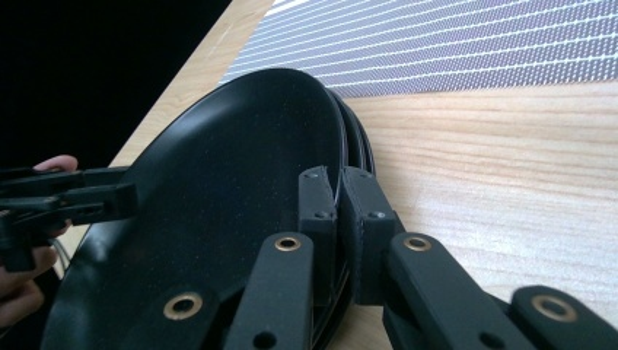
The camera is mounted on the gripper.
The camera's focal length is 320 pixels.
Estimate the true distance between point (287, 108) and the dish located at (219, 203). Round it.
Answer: About 0.08 meters.
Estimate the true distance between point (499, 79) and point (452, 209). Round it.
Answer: About 0.07 meters.
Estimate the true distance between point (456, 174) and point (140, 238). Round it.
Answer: About 0.21 meters.
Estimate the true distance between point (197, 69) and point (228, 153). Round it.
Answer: About 0.29 meters.
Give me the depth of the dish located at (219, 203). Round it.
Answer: Approximately 0.21 meters.
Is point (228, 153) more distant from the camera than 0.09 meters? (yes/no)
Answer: yes
